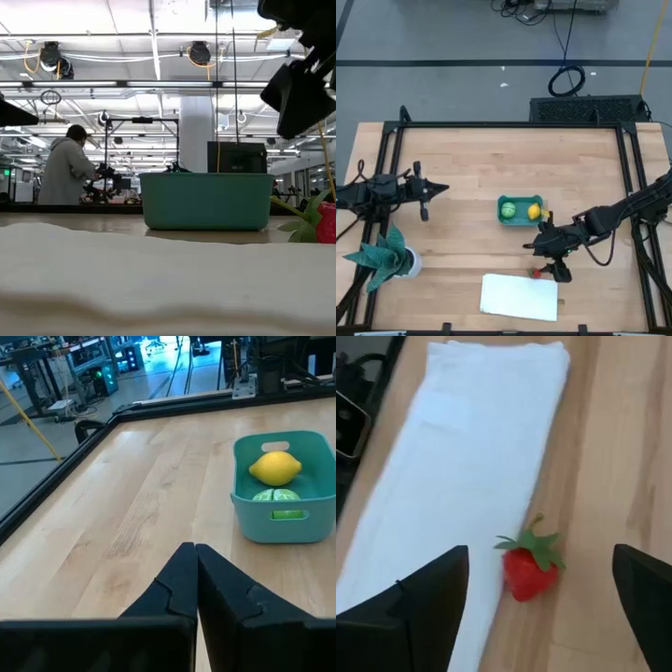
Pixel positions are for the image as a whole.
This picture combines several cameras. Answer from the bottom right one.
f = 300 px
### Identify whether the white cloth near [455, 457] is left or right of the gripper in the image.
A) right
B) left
B)

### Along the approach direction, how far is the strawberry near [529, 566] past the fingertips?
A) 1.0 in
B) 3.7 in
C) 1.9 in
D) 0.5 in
C)

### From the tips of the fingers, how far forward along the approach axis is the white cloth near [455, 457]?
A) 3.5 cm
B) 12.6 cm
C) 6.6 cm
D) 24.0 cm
B)

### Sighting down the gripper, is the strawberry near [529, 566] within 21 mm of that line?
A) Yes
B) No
B)

